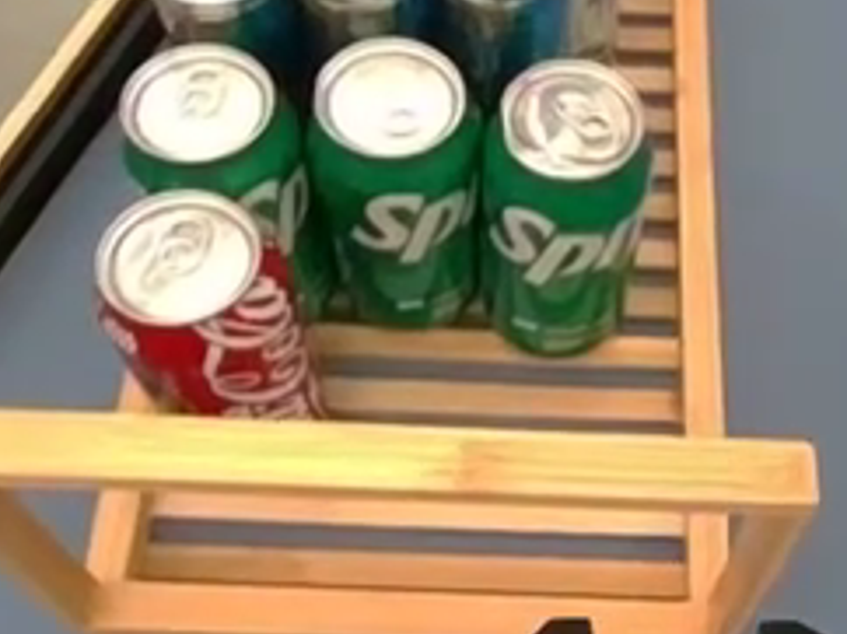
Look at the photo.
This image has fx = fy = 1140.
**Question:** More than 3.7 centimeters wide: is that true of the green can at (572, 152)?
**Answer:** Yes.

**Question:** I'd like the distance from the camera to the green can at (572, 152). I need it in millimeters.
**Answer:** 406 millimeters.

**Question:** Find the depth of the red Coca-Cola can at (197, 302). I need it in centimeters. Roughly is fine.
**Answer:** 38 centimeters.

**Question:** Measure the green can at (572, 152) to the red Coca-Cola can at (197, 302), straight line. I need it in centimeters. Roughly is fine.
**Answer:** 14 centimeters.

